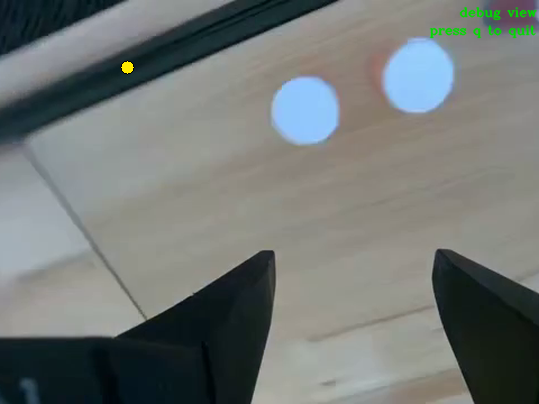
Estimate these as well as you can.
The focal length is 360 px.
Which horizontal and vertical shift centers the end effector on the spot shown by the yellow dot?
11.9 centimetres left; 5.6 centimetres up
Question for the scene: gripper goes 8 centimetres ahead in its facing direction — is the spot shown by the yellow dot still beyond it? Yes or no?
yes
